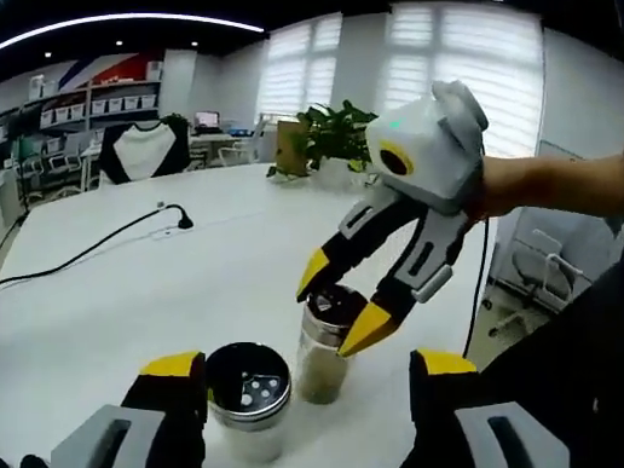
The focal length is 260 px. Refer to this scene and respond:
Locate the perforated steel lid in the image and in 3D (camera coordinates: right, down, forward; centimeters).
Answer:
(247, 393), at (-3.5, 8.5, 11.3)

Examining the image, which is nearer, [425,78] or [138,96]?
[425,78]

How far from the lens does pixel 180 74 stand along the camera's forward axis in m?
3.76

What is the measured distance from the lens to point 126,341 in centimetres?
23.8

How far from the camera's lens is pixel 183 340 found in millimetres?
268

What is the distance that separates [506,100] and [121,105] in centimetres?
547.3

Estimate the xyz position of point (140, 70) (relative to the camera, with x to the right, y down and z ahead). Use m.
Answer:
(-3.172, -3.089, 3.201)

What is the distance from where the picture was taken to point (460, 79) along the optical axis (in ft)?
5.73

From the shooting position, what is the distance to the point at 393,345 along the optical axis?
309mm

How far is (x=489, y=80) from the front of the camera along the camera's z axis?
155.3 centimetres

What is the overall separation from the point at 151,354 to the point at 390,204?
30.5 cm

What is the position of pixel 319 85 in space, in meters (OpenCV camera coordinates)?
(0.104, -1.944, 2.922)

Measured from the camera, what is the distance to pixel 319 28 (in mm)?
2646

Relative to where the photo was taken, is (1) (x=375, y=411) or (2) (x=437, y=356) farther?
(1) (x=375, y=411)

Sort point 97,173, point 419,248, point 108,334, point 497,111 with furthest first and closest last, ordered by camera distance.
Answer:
point 97,173, point 497,111, point 108,334, point 419,248

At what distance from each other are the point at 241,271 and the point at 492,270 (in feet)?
7.23

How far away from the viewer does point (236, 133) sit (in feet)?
10.74

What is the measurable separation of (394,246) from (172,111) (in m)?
4.99
